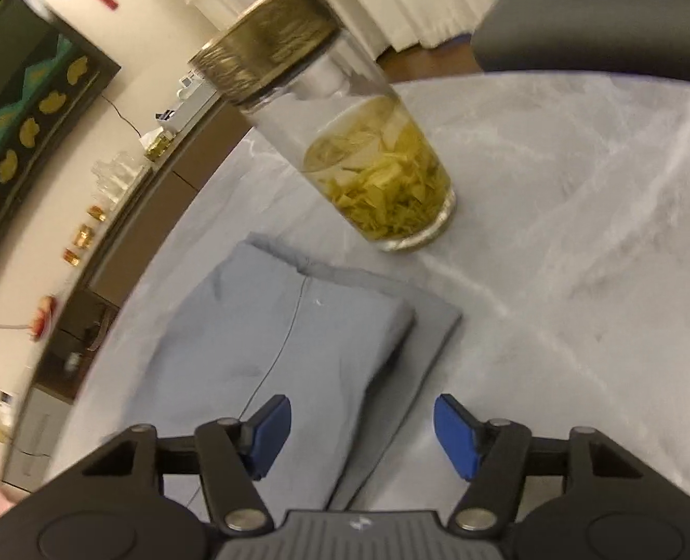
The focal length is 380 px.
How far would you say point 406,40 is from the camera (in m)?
1.724

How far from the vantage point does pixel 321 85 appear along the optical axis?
17.0 centimetres

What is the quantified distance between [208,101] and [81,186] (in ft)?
2.516

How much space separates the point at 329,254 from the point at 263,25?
17.8cm

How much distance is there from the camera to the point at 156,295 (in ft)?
1.614

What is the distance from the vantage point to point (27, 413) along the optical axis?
4.258 feet

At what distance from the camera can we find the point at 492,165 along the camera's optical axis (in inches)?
9.52

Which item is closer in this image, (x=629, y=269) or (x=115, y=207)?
(x=629, y=269)

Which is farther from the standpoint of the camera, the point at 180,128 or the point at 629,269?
the point at 180,128

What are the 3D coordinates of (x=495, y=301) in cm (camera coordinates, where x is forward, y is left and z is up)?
(18.9, -7.6, -1.0)

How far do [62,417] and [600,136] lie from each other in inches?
81.11

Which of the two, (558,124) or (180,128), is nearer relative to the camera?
(558,124)

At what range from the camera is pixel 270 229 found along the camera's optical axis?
37.3 cm

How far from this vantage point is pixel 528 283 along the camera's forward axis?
182 millimetres

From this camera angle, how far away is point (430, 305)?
0.208 m

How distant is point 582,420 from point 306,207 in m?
0.285

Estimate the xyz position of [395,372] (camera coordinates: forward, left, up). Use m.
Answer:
(0.198, -0.026, -0.048)
